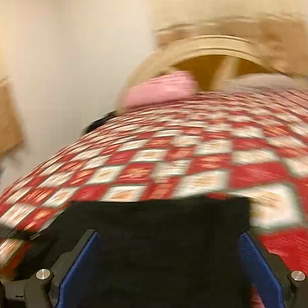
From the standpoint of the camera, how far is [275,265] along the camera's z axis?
2.67 inches

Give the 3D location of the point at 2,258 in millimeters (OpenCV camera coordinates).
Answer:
(-299, 186, 273)

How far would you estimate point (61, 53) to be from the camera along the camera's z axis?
80.44 inches

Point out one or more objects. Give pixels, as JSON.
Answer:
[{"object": "pants", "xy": [161, 256]}]

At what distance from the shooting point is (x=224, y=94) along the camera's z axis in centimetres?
137.1

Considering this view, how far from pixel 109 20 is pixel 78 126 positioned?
124.9 centimetres

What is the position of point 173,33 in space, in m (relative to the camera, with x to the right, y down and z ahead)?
(0.157, -1.149, 1.684)

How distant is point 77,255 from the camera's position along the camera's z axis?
3.37 inches

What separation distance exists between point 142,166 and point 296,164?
0.34 m

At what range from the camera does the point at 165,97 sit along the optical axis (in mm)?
1521

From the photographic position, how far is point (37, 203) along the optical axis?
1.518 feet

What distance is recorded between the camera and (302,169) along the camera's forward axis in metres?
0.24

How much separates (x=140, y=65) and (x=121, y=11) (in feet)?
2.26

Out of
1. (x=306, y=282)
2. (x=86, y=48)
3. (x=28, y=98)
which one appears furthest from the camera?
(x=86, y=48)

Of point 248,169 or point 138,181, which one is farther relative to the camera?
point 138,181

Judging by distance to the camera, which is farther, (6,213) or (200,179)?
(6,213)

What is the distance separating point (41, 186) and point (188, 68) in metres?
1.60

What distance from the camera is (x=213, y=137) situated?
554mm
